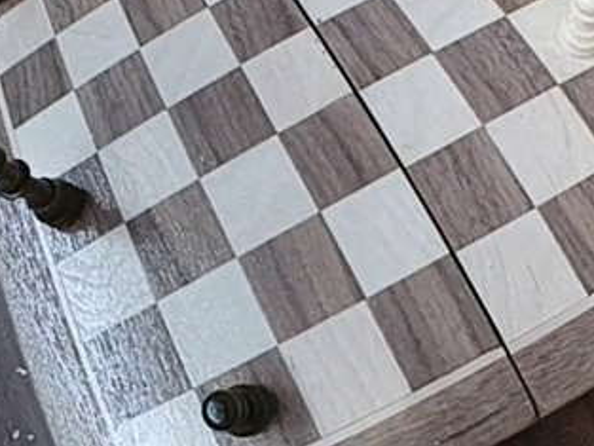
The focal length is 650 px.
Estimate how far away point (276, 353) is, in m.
0.191
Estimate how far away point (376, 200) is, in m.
0.193
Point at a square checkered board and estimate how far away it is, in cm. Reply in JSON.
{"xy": [259, 245], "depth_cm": 20.0}
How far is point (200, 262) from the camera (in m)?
0.203
